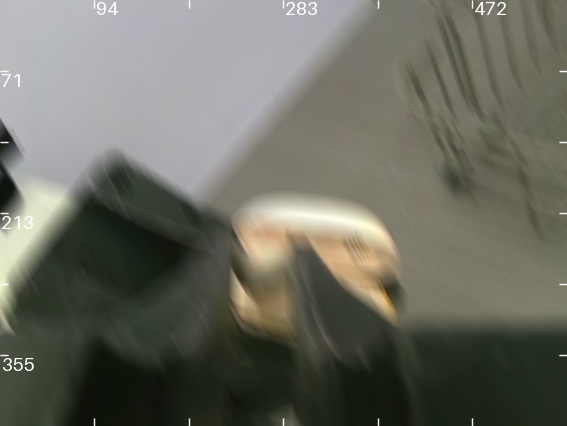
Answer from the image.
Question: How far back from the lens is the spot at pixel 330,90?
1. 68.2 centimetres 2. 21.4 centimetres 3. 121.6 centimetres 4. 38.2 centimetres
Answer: 1. 68.2 centimetres

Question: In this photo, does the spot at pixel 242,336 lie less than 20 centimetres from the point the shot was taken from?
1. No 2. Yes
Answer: 2. Yes

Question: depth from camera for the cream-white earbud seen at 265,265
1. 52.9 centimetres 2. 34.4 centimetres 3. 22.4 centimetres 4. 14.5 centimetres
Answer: 4. 14.5 centimetres

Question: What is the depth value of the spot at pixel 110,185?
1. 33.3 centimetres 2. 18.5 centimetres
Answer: 2. 18.5 centimetres

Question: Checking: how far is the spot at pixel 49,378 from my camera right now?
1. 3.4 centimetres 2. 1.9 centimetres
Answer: 1. 3.4 centimetres

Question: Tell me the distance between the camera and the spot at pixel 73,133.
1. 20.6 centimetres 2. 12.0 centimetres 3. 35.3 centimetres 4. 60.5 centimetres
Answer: 4. 60.5 centimetres

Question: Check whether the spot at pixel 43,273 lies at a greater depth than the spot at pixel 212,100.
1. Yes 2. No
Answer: 2. No

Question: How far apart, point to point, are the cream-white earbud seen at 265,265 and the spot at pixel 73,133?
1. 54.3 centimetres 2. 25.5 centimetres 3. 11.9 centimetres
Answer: 1. 54.3 centimetres

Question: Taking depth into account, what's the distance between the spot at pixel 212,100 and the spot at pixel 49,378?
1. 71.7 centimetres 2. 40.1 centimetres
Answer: 1. 71.7 centimetres

